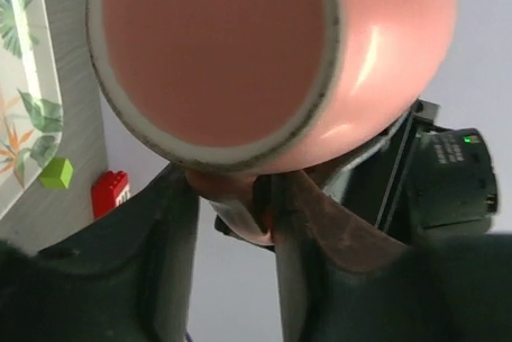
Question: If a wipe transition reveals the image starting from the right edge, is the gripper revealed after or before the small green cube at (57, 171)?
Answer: before

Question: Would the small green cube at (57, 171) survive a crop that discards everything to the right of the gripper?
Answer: yes

